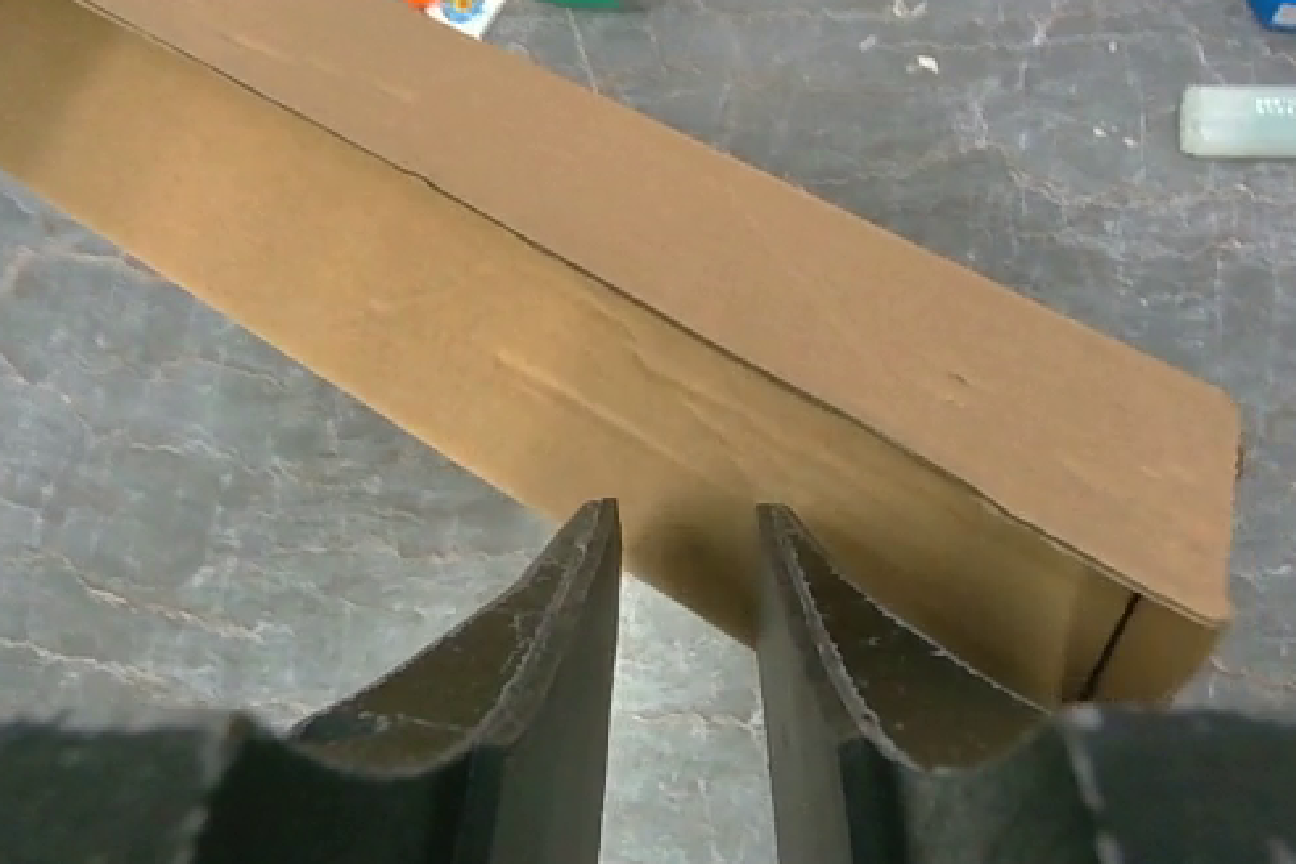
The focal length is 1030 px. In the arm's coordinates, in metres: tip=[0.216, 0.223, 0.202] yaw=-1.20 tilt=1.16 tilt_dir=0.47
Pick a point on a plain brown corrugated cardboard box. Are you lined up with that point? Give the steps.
Plain brown corrugated cardboard box: pixel (870, 383)
Where the gripper would land if lowered vertically: (700, 537)
Error right in the image ≈ 0.028 m
Error up in the image ≈ 0.016 m
Image right, in the arm's axes = (cos(yaw), sin(yaw)) = (cos(-1.20), sin(-1.20)) = (0.362, -0.932)
Image up, in the arm's axes = (-sin(yaw), cos(yaw)) = (0.932, 0.362)
Move = error right × image right + error up × image up = 0.028 × (0.362, -0.932) + 0.016 × (0.932, 0.362) = (0.025, -0.020) m
Goal = tip + move = (0.216, 0.223) + (0.025, -0.020) = (0.241, 0.203) m
Length of the move = √(0.025² + (-0.020)²) = 0.032 m
Lined up (within 0.02 m)? 0.032 ≥ 0.02, so no
